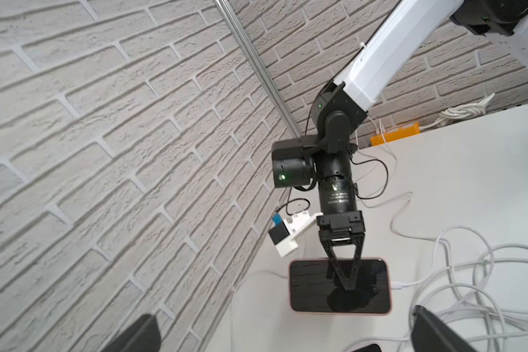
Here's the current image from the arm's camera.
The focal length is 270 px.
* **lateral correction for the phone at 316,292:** right
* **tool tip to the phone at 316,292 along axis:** 0.220 metres
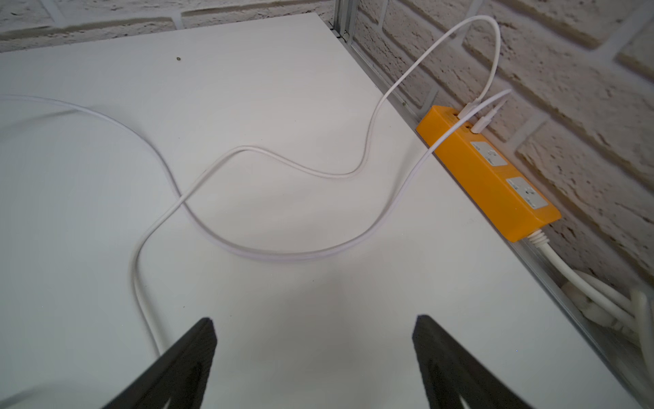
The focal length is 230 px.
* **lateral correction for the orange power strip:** right
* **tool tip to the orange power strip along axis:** 0.127 metres
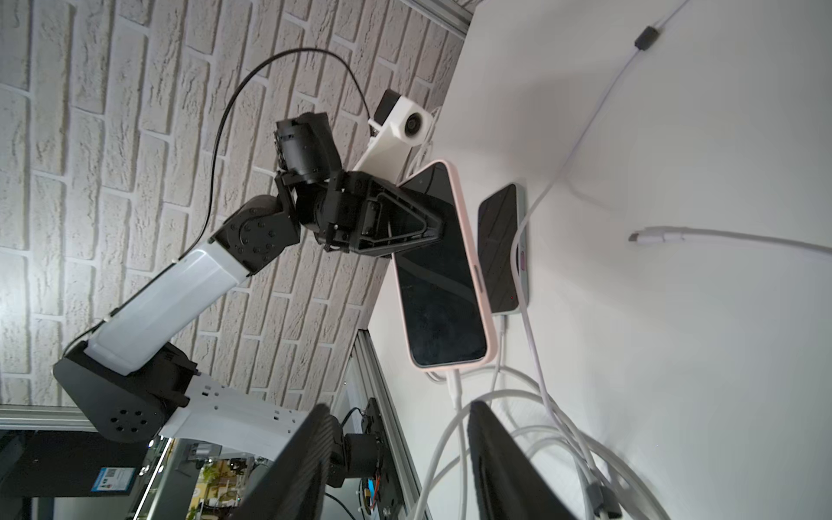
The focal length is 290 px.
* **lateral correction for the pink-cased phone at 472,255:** right
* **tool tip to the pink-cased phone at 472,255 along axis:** 0.119 metres
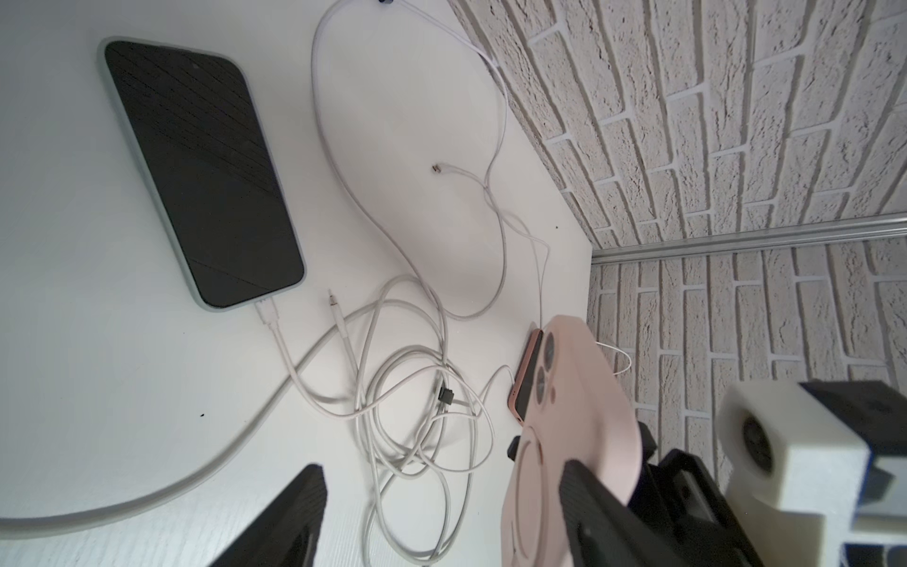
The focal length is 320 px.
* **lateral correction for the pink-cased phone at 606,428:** right
